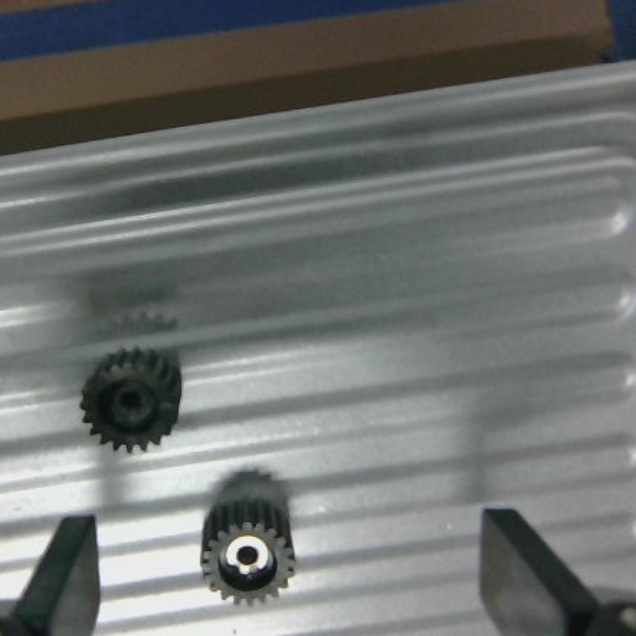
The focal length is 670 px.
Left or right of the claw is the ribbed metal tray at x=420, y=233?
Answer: right
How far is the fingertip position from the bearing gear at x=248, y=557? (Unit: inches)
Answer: 0.5
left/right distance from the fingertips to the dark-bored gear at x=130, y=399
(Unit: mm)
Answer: left 35
